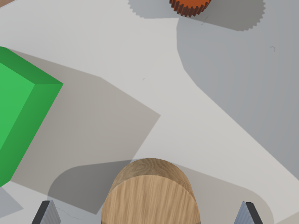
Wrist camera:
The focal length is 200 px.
Farther one, the spot at (198, 102) or the gear at (190, 0)?
The spot at (198, 102).
Farther one, the spot at (208, 160) or the block at (12, 111)?
The spot at (208, 160).
Farther one, the cylinder at (151, 199) or the spot at (103, 186)?
The spot at (103, 186).
What is the depth value of the spot at (221, 24)? [centimetres]
12.4 centimetres.
The spot at (266, 75) is how far from the camera? [centimetres]
12.7 centimetres.
